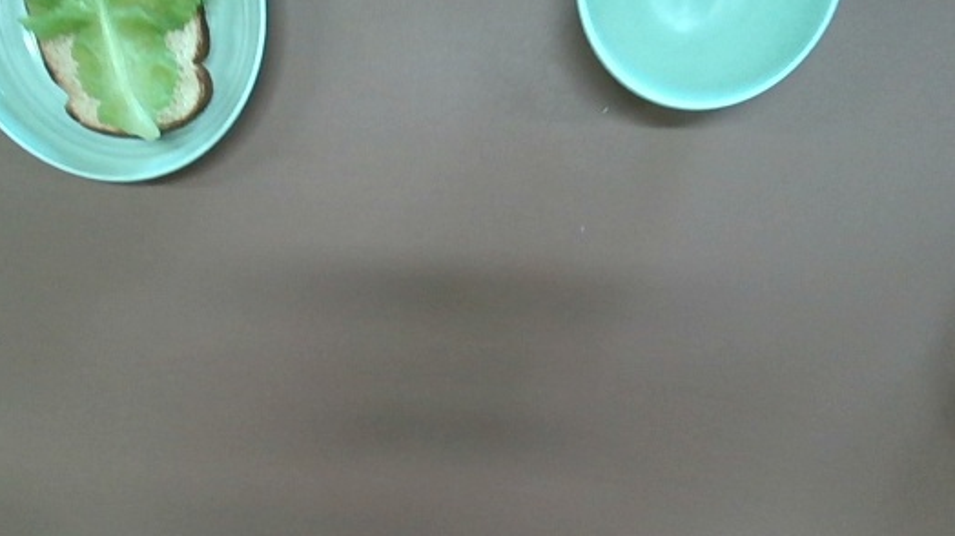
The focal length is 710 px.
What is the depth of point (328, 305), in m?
0.47
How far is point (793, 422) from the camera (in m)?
0.47
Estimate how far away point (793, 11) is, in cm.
38.2
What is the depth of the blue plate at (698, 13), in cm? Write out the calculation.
Real size ≈ 12.9 cm
Edges: (580, 16), (831, 16)
Size in pixels = 831 - 580 = 251 px
Distance from the camera = focal length × real size / size in pixels = 710 × 12.9 / 251 = 36.5 cm
